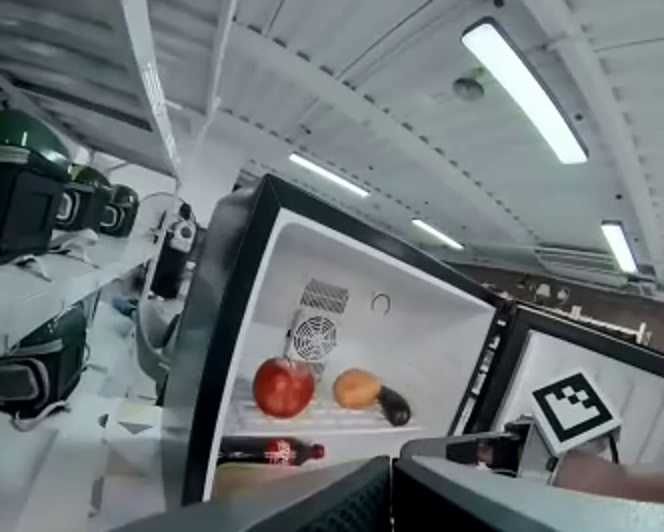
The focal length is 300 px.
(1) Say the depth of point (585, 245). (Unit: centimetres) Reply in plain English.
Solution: Along the camera's viewing axis, point (585, 245) is 332.9 centimetres out.
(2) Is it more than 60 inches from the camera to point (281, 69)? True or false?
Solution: true
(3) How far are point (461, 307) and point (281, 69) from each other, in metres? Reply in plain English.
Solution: The 3D distance between point (461, 307) and point (281, 69) comes to 2.850 metres.
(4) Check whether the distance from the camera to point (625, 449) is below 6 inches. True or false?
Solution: false
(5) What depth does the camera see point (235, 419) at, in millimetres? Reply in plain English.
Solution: In camera coordinates, point (235, 419) has a depth of 328 millimetres.
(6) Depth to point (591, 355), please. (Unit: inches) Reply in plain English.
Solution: Along the camera's viewing axis, point (591, 355) is 13.2 inches out.
